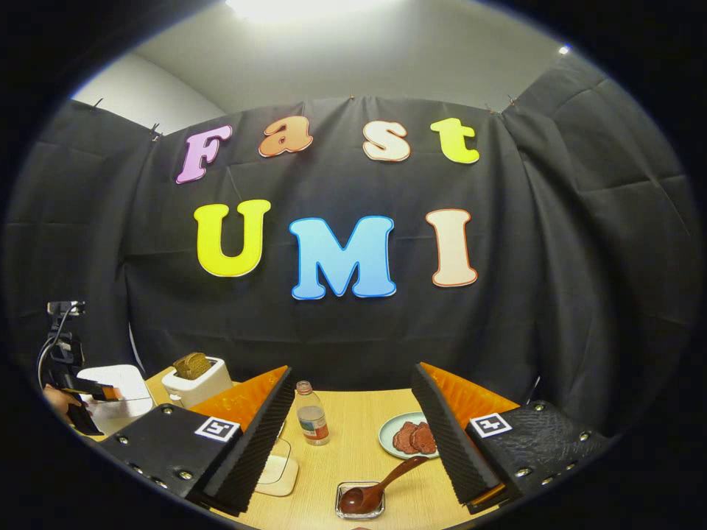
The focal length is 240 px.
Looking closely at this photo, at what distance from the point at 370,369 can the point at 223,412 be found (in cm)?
78.9

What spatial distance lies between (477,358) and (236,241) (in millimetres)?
1049

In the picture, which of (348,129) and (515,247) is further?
(348,129)

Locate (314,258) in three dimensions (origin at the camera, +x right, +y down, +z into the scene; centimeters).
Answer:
(-13.3, -2.4, 80.8)

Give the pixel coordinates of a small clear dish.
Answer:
(348,512)

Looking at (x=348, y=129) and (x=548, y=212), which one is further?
(x=348, y=129)

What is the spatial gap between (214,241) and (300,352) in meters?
0.579

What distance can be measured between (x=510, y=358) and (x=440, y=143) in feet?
3.383

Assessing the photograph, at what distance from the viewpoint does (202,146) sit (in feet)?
2.561

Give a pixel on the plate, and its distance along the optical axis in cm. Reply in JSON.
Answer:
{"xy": [387, 433], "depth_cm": 43.8}

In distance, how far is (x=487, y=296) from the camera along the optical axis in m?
0.770

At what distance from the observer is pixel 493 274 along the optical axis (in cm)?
77.6

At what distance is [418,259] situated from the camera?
798 mm

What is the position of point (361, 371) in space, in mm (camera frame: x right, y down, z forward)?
(31, 434, 777)

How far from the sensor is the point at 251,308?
2.654 feet

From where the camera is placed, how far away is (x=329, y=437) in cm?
43.1

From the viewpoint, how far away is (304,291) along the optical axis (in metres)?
0.800

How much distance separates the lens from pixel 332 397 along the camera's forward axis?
649 millimetres
